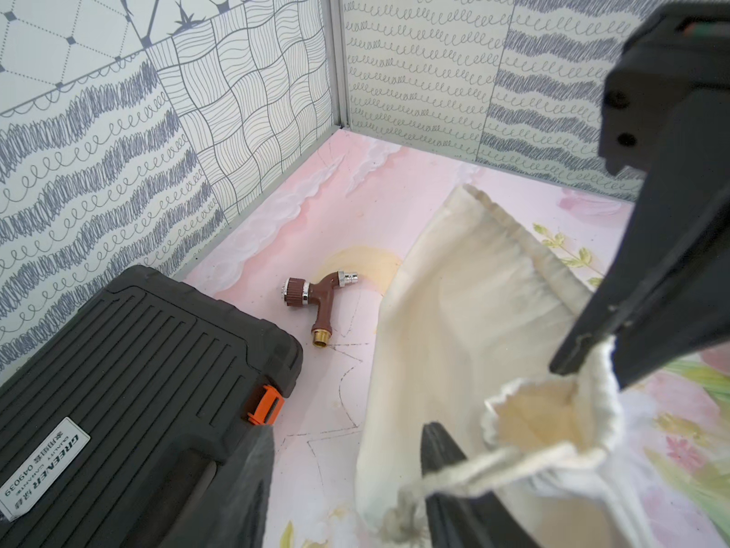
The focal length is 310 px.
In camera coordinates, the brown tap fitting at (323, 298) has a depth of 0.427 meters.
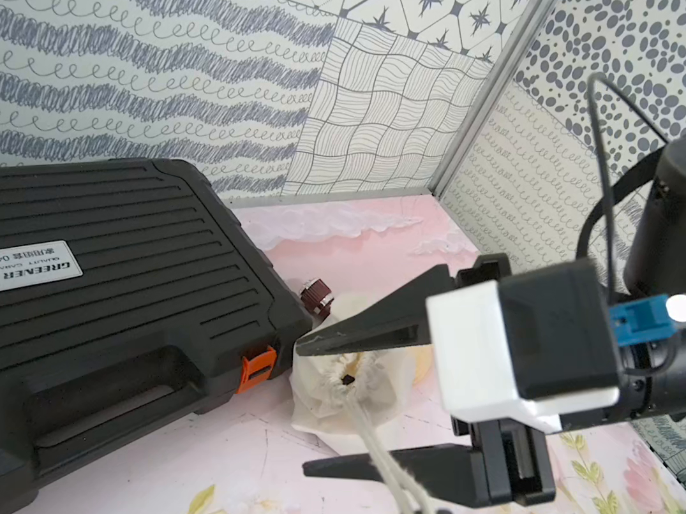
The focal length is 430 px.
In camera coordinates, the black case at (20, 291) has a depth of 0.388 meters.
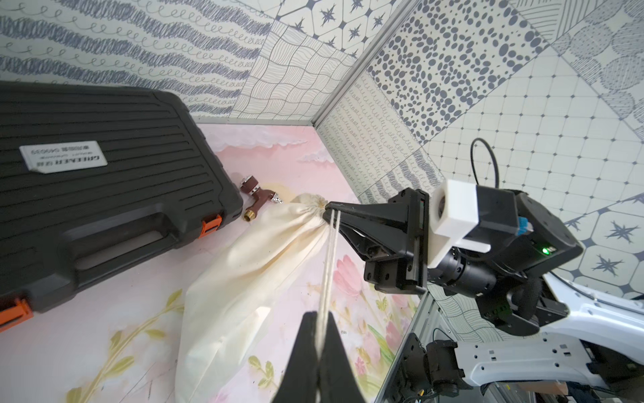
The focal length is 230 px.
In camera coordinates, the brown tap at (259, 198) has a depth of 0.529 meters.
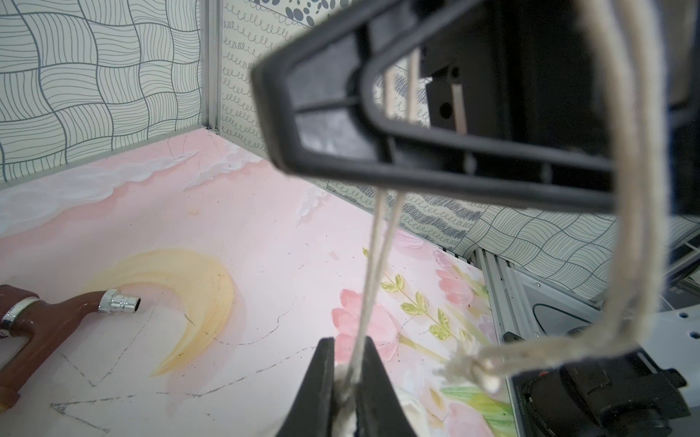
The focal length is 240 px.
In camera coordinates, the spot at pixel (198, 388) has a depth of 0.235 meters.
